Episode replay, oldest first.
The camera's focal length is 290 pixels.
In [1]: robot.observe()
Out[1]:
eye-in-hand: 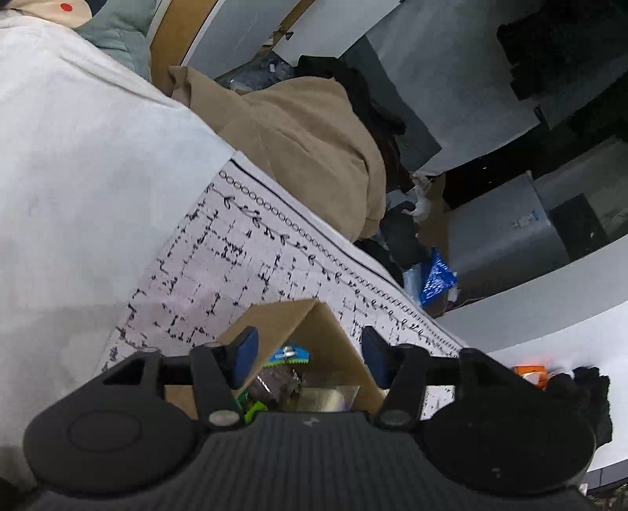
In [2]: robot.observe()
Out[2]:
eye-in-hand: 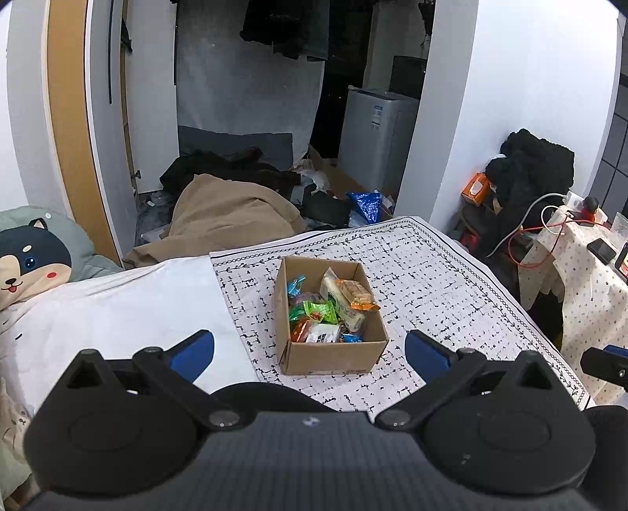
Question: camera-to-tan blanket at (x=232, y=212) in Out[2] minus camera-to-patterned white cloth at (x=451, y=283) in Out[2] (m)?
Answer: That's about 0.289m.

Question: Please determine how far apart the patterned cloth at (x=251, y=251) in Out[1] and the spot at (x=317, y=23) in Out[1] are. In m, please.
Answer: I get 1.493m.

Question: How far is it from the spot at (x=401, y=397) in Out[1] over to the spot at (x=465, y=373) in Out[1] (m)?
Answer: It comes to 0.026m.

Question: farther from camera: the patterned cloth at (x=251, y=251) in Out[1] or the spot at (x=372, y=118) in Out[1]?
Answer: The spot at (x=372, y=118) in Out[1], it's more distant.

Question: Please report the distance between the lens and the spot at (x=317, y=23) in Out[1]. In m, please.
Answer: About 1.142m from the camera.

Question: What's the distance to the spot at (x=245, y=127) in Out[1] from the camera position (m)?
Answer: The spot at (x=245, y=127) in Out[1] sits about 0.457m away.

